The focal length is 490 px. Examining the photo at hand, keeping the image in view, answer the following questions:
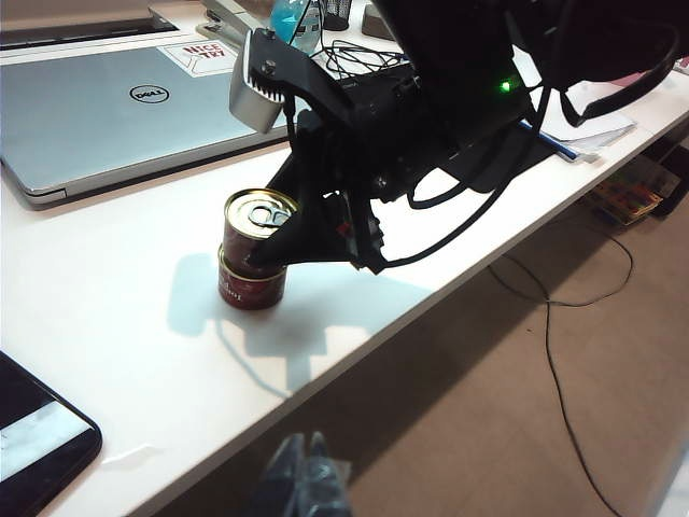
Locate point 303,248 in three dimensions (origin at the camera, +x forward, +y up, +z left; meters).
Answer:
(0.312, 0.007, 0.032)

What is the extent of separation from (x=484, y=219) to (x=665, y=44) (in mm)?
298

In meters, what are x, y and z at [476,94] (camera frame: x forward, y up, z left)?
(0.274, 0.092, -0.068)

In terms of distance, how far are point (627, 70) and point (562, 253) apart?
5.848 feet

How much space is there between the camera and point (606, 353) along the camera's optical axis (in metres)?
1.564

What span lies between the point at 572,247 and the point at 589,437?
853 mm

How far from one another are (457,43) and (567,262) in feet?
5.872

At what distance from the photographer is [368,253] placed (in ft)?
0.982

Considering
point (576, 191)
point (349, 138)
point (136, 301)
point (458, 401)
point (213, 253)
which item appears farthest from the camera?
point (458, 401)

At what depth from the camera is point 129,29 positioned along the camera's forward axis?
71.7cm

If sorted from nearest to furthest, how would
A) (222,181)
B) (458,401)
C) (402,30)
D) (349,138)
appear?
(402,30), (349,138), (222,181), (458,401)

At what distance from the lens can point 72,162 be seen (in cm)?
43.1

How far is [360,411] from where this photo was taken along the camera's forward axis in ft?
4.071

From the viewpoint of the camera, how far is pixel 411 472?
3.789ft

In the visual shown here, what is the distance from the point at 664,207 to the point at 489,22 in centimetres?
240.1

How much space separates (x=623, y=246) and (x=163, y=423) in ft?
6.954

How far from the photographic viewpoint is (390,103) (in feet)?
0.962

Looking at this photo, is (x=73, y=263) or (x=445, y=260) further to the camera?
(x=445, y=260)

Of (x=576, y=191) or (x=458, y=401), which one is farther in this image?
(x=458, y=401)

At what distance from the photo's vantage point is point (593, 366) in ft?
4.965

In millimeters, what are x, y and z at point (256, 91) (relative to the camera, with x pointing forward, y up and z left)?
(260, 89, 51)

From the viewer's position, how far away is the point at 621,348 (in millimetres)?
1593

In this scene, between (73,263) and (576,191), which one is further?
(576,191)
